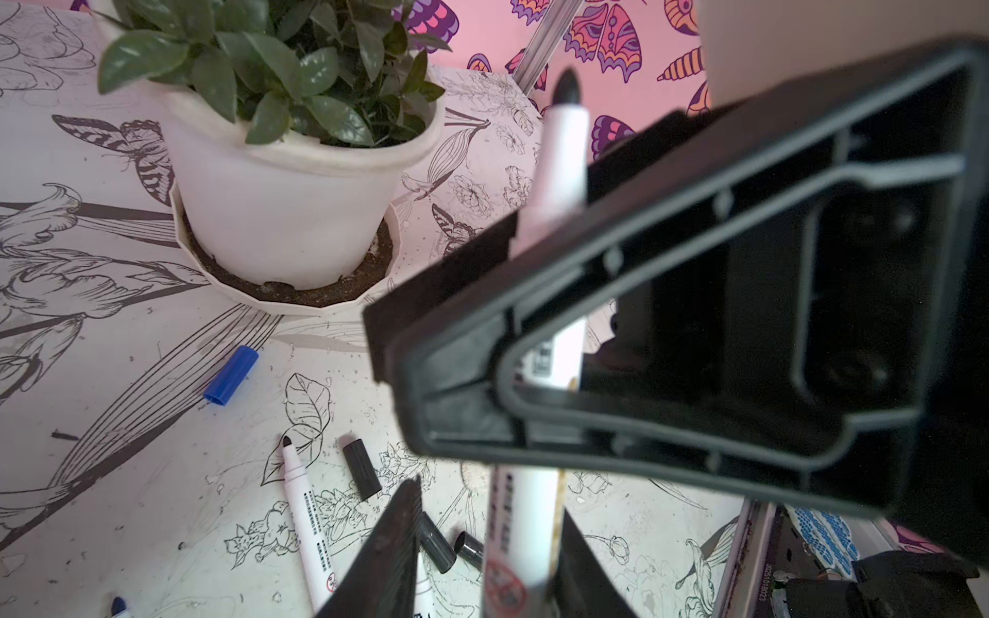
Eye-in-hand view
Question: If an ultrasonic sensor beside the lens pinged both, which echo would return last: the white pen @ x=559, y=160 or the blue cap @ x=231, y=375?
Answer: the blue cap

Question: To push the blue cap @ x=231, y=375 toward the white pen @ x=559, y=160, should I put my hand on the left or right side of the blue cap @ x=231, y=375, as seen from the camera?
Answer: left

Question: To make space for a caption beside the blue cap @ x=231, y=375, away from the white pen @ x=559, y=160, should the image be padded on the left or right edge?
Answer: left

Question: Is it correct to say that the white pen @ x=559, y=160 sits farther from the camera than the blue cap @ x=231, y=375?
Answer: no

